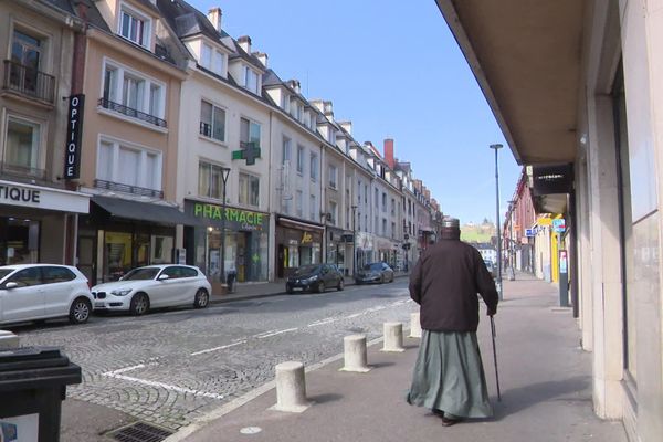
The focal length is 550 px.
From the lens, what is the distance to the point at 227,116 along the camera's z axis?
28422mm

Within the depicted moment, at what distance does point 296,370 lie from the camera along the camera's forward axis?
564cm

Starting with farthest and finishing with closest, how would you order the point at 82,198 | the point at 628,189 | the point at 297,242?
1. the point at 297,242
2. the point at 82,198
3. the point at 628,189

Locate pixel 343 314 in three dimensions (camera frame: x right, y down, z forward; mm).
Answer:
(340, 2734, 16156)

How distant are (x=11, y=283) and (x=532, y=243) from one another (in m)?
45.2

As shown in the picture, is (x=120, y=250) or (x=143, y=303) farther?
(x=120, y=250)

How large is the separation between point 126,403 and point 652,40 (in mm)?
6065

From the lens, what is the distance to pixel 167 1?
95.3 feet

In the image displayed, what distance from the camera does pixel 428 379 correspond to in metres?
5.00

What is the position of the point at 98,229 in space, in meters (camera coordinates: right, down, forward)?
(-8.68, 0.31, 20.59)

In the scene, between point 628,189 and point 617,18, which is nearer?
point 617,18

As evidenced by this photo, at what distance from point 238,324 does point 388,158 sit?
57940 millimetres

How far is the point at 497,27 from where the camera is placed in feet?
15.9

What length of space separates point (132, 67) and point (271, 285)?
1309cm

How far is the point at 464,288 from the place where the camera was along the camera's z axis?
4.92 m

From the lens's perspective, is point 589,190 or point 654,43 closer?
point 654,43

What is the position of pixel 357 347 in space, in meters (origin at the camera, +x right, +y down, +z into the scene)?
(0.35, 1.72, 7.49)

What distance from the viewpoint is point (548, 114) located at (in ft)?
24.5

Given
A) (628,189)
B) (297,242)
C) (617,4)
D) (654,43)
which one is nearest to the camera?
(654,43)

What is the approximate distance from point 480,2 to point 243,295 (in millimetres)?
19578

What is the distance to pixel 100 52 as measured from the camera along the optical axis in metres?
20.8

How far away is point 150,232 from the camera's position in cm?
2305

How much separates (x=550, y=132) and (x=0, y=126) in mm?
16432
